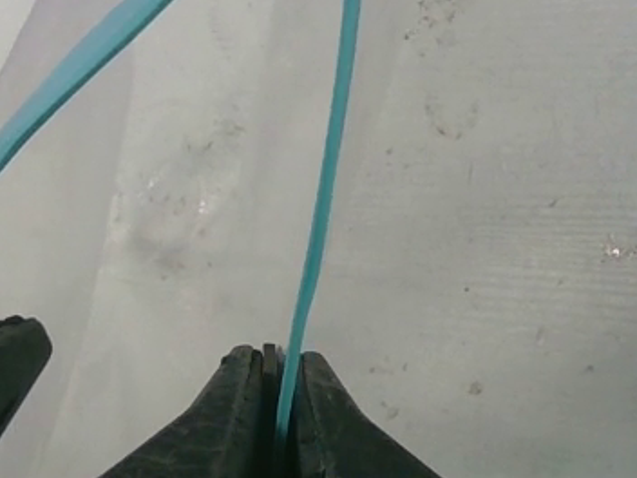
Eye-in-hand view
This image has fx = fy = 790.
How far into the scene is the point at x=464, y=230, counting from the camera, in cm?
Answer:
32.1 centimeters
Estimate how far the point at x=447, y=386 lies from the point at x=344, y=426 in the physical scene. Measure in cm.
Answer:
22.1 centimeters
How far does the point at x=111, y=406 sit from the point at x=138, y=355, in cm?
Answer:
3.1 centimeters
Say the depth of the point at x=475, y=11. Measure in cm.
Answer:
33.3 centimeters
